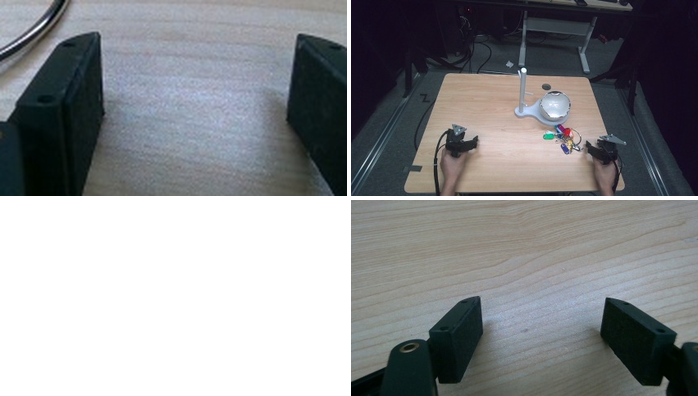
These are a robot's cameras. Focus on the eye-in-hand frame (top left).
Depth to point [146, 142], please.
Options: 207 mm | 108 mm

108 mm

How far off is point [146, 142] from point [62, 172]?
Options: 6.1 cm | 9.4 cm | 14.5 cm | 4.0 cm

4.0 cm

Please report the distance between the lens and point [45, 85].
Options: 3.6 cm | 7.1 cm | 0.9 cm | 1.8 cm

7.1 cm

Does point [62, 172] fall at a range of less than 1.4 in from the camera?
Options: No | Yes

No

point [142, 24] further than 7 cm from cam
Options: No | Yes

Yes

